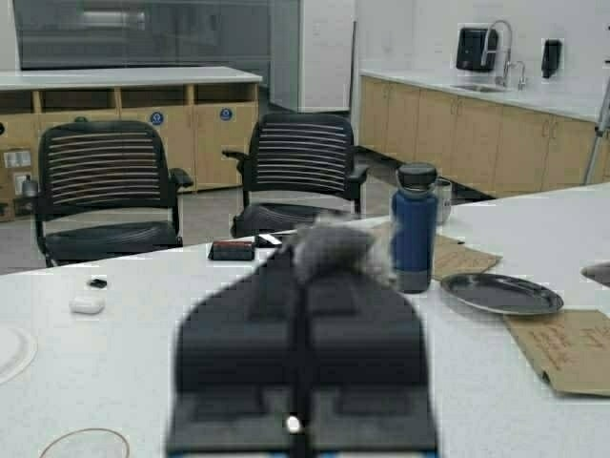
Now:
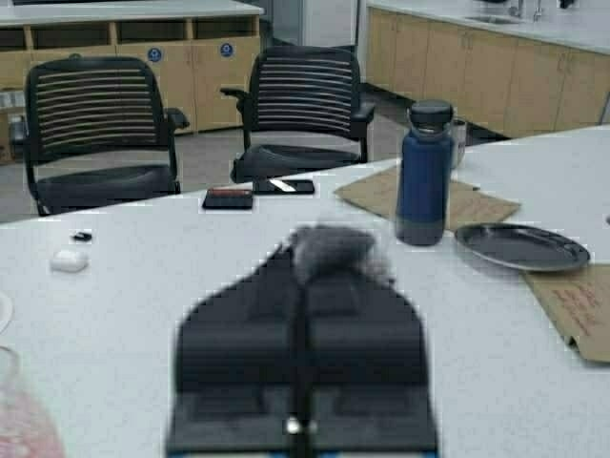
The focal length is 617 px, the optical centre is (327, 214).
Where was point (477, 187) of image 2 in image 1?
[462, 241]
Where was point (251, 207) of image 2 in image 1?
[252, 260]
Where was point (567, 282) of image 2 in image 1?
[543, 326]
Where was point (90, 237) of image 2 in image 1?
[104, 283]
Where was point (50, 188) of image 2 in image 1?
[58, 242]
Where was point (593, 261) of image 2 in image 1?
[566, 307]
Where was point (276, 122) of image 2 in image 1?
[274, 182]
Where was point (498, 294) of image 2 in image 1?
[479, 335]
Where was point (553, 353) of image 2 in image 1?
[528, 386]
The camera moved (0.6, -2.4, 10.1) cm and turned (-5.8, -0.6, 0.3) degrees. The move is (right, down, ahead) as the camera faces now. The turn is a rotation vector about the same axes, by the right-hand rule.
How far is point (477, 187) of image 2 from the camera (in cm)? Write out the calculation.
In image 1: (462, 241)
Lens distortion: small
With the camera's turn undone = (462, 241) rotated by (5.8, 0.6, -0.3) degrees = (469, 178)
Disparity in y = 178 - 187 = -9 px, too small to triangulate
Depth ≈ 127.9 cm
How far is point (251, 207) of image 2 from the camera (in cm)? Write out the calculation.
In image 1: (252, 260)
Lens distortion: small
With the camera's turn undone = (252, 260) rotated by (5.8, 0.6, -0.3) degrees = (259, 198)
Disparity in y = 198 - 207 = -9 px, too small to triangulate
Depth ≈ 116.7 cm
